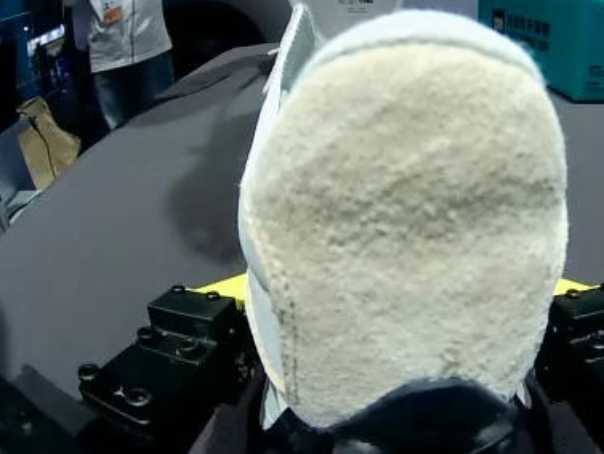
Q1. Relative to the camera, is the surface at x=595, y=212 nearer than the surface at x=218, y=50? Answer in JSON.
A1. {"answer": true}

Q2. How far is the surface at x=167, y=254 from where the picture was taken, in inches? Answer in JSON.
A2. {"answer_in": 7.9}

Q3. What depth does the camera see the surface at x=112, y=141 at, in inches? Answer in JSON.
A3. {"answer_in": 14.8}

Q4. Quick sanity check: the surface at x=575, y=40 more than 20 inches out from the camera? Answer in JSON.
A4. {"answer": false}

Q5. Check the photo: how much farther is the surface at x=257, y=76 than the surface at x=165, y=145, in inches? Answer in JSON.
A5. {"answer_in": 7.8}

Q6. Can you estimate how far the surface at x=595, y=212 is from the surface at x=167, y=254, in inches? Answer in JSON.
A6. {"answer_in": 10.6}

